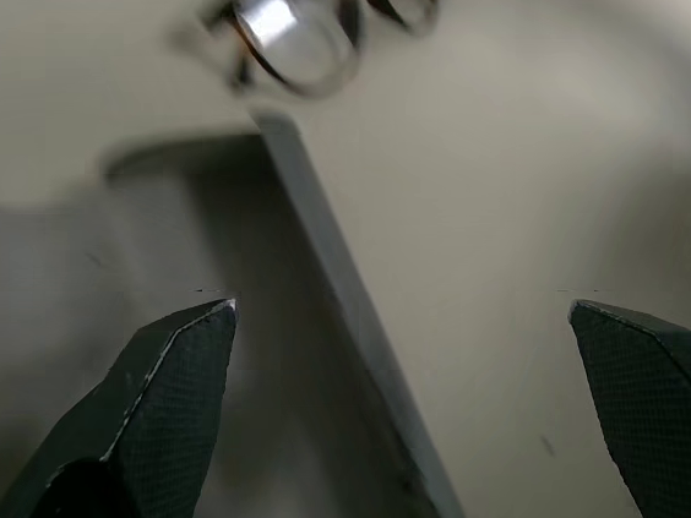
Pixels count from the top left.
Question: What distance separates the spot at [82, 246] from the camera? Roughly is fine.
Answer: Estimated at 13 centimeters.

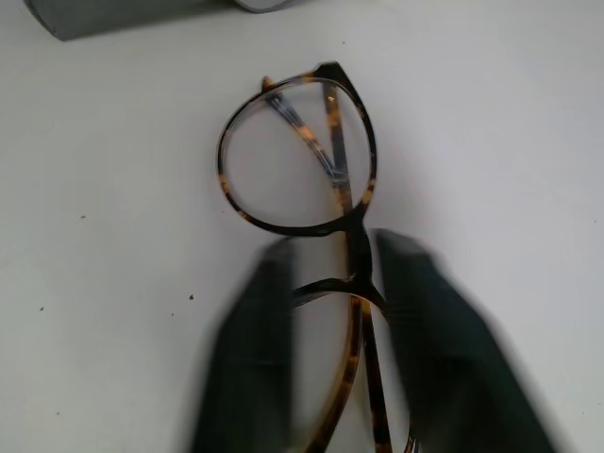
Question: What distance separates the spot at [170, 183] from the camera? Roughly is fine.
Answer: Estimated at 11 centimeters.

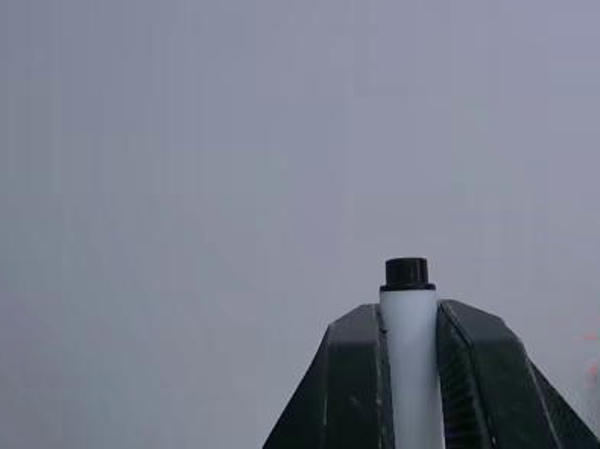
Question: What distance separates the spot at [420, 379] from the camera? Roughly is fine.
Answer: Estimated at 9 centimeters.

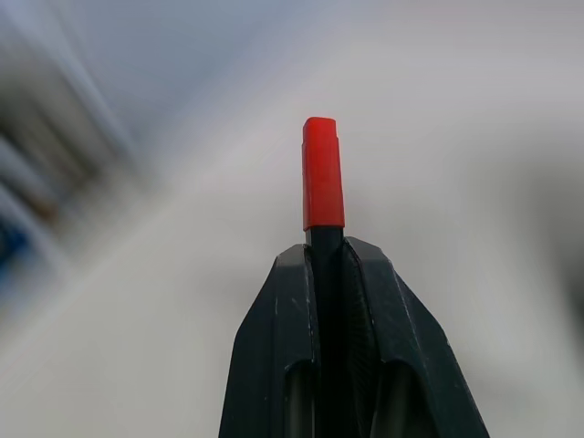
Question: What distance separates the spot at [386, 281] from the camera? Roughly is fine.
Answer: Estimated at 7 centimeters.

